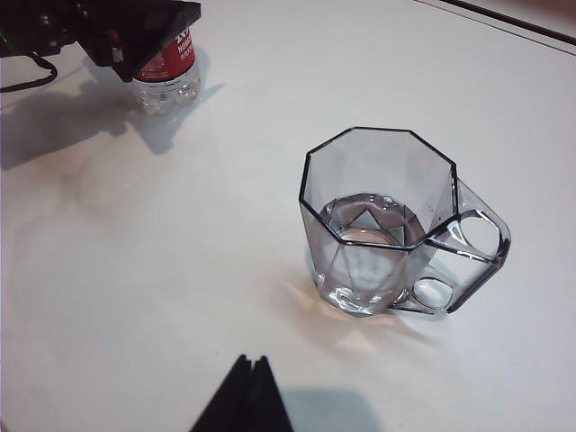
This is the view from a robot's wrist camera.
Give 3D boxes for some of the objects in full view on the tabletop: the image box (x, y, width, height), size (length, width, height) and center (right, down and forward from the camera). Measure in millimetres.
- clear glass mug: [299, 127, 211, 189], [140, 78, 103], [79, 11, 245] mm

